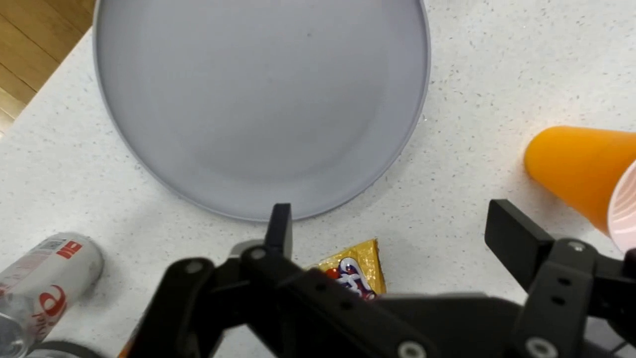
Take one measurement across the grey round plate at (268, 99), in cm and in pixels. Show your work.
True size ≈ 26.0 cm
Opposite edges: (107, 110), (421, 110)
Size in pixels = 421 − 107 = 314 px
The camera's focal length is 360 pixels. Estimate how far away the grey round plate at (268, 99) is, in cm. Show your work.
Distance from the camera = focal length × true size ÷ size in pixels = 360 × 26.0 ÷ 314 = 29.8 cm
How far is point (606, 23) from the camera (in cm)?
31.6
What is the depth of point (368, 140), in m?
0.33
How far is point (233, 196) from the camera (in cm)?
33.1
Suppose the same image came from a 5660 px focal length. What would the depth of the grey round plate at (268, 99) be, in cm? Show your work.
Distance from the camera = focal length × true size ÷ size in pixels = 5660 × 26.0 ÷ 314 = 468.7 cm
